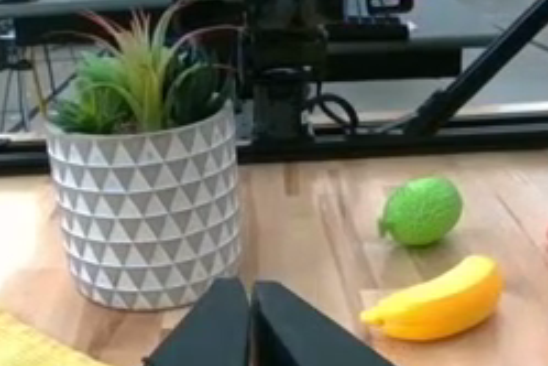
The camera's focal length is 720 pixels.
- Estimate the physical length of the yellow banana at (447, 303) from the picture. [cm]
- roughly 6.8 cm
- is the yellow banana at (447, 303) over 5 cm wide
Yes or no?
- no
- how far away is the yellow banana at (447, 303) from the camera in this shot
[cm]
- roughly 36.0 cm
